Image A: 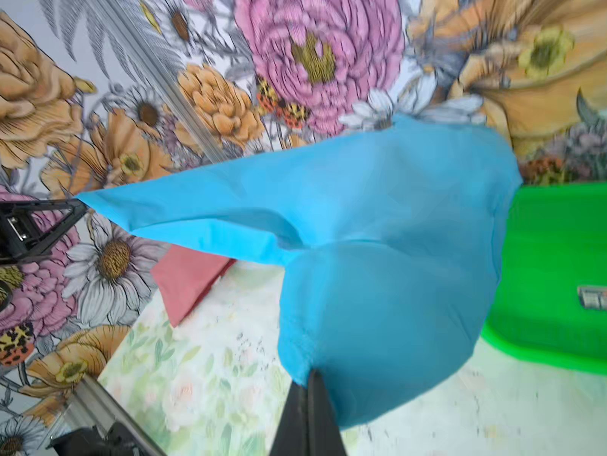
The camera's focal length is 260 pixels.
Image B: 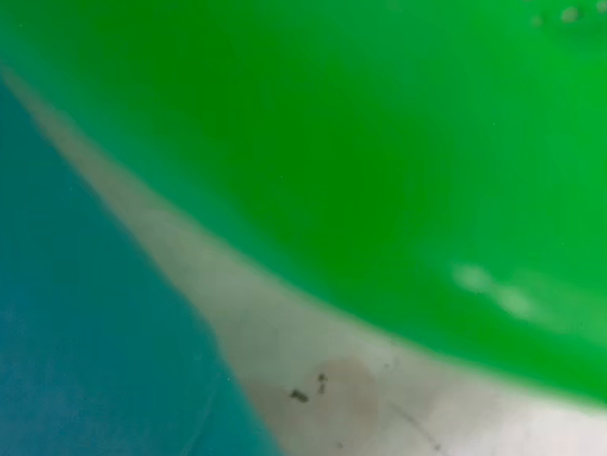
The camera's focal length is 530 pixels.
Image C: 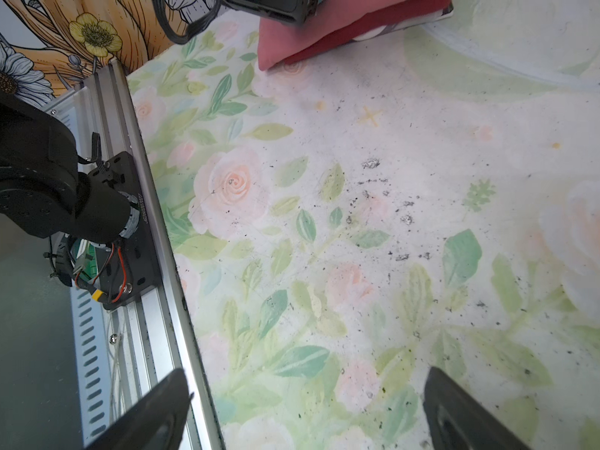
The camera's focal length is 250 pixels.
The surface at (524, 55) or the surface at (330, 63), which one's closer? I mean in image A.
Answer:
the surface at (524, 55)
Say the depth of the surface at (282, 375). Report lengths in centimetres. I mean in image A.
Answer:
about 49.6 cm
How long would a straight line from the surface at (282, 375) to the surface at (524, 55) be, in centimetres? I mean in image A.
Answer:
about 64.5 cm
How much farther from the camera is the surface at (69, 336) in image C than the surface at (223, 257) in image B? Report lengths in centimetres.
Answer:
17.9 cm
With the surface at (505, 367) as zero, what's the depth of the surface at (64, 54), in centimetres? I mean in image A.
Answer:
about 22.3 cm
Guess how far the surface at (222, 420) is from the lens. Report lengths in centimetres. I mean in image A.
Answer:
about 49.0 cm
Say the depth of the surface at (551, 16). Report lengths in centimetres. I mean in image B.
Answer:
about 12.4 cm
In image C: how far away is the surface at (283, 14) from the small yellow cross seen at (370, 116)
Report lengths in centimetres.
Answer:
about 13.1 cm
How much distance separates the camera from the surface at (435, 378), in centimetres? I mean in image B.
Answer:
about 12.1 cm
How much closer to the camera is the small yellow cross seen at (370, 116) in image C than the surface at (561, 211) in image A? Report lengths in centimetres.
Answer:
12.0 cm
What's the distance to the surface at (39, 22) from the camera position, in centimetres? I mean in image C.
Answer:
about 39.9 cm
